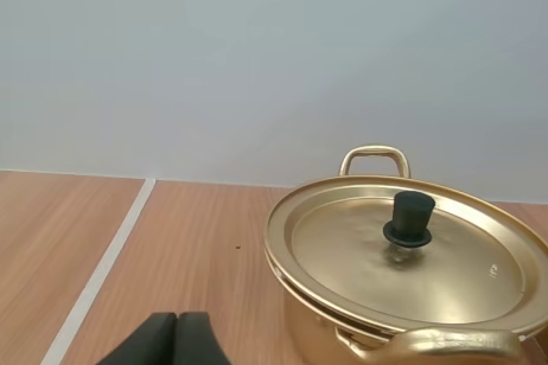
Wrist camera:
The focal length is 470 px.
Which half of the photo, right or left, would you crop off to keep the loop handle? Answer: Left
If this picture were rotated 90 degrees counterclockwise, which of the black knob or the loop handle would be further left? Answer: The black knob
